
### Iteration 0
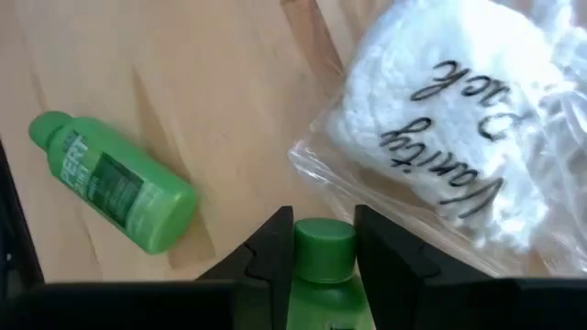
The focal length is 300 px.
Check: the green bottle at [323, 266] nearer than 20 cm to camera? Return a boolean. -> true
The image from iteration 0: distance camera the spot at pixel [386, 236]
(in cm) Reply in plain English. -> Seen from the camera, the spot at pixel [386, 236] lies at a depth of 8 cm.

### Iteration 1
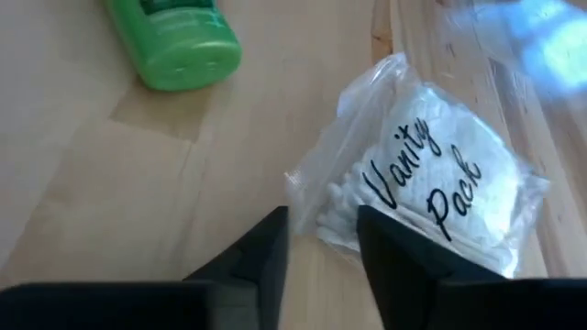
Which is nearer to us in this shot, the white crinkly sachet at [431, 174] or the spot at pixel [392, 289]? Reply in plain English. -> In this photo, of the white crinkly sachet at [431, 174] and the spot at pixel [392, 289], the one closer to the camera is the spot at pixel [392, 289].
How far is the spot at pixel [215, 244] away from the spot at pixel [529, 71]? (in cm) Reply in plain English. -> A straight line from the spot at pixel [215, 244] to the spot at pixel [529, 71] would be 27 cm long.
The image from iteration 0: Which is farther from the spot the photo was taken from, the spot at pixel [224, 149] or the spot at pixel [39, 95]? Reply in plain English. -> Between the spot at pixel [39, 95] and the spot at pixel [224, 149], the one that lies farther from the camera is the spot at pixel [39, 95].

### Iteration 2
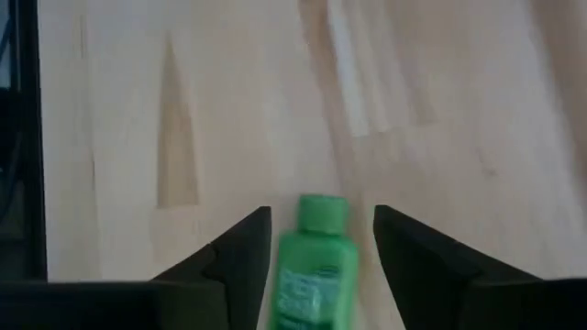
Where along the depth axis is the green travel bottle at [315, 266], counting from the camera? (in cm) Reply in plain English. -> The distance between the lens and the green travel bottle at [315, 266] is 13 cm.
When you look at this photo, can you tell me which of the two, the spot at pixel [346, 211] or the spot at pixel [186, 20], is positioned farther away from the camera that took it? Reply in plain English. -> Between the spot at pixel [346, 211] and the spot at pixel [186, 20], the one lying at greater depth is the spot at pixel [186, 20].

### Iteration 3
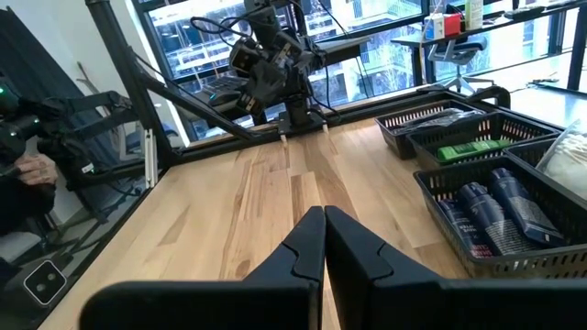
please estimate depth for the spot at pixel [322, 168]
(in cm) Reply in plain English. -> In this image, the depth of the spot at pixel [322, 168] is roughly 56 cm.
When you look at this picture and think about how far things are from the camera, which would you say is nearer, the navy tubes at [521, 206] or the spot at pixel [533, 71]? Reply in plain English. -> Of the navy tubes at [521, 206] and the spot at pixel [533, 71], the shallower in depth is the navy tubes at [521, 206].
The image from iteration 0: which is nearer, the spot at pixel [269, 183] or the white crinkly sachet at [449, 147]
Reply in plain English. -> Of the spot at pixel [269, 183] and the white crinkly sachet at [449, 147], the one in front from the camera's view is the white crinkly sachet at [449, 147].
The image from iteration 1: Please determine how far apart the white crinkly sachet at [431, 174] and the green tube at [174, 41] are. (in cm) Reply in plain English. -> The Euclidean distance from the white crinkly sachet at [431, 174] to the green tube at [174, 41] measures 10 cm.
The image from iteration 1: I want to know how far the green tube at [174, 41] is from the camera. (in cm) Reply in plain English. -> The green tube at [174, 41] sits 10 cm from the camera.
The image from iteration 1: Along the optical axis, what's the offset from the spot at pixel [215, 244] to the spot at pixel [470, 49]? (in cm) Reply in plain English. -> With the spot at pixel [215, 244] set to zero depth, the spot at pixel [470, 49] sits at 12 cm.
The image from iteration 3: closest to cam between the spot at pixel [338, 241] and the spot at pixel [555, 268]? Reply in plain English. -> Measured from the camera, the closer of the spot at pixel [338, 241] and the spot at pixel [555, 268] is the spot at pixel [338, 241].
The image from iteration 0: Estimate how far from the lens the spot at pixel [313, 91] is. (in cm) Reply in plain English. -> The distance between the lens and the spot at pixel [313, 91] is 13 cm.
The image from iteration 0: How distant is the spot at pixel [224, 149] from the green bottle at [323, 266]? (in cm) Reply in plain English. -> distance from the green bottle at [323, 266] to the spot at pixel [224, 149] is roughly 8 cm
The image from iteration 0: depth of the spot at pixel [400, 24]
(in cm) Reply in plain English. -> From where the picture was taken, the spot at pixel [400, 24] is about 10 cm away.
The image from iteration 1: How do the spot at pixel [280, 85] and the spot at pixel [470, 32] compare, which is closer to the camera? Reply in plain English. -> Comparing how far the spot at pixel [280, 85] and the spot at pixel [470, 32] are from the camera, the nearer is the spot at pixel [280, 85].
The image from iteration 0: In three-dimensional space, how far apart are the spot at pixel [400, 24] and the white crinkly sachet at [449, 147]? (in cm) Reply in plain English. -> The direct distance between the spot at pixel [400, 24] and the white crinkly sachet at [449, 147] works out to 4 cm.
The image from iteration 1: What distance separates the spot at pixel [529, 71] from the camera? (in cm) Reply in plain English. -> The picture puts the spot at pixel [529, 71] at a depth of 23 cm.
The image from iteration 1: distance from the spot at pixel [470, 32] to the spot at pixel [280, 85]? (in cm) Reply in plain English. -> The estimated distance from the spot at pixel [280, 85] to the spot at pixel [470, 32] is 18 cm.
